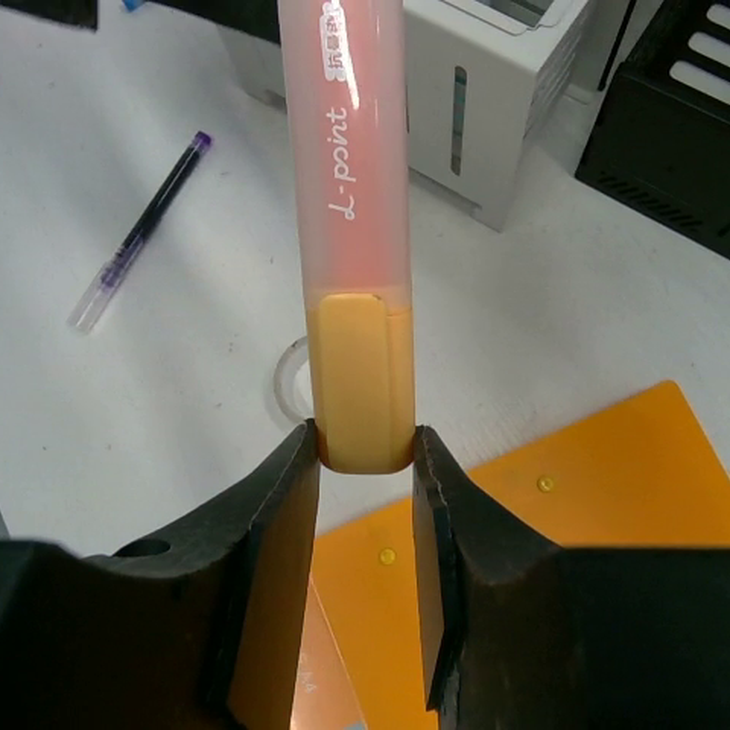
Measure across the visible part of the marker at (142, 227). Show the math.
Real span ~ 14.0 cm
Endpoints: (77, 327), (204, 133)
Apparent span = sqrt((204 - 77)**2 + (327 - 133)**2) = 232 px
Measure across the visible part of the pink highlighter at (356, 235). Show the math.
Real span ~ 2.2 cm
Endpoints: (300, 237), (408, 234)
Apparent span = sqrt((408 - 300)**2 + (237 - 234)**2) = 108 px
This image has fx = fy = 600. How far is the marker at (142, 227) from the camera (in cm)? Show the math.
Depth = focal length * real span / apparent span = 600 * 14.0 / 232 = 36.2 cm
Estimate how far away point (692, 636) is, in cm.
3.1
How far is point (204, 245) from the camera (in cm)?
35.5
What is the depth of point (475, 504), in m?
0.095
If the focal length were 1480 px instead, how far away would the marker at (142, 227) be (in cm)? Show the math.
Depth = focal length * real span / apparent span = 1480 * 14.0 / 232 = 89.3 cm
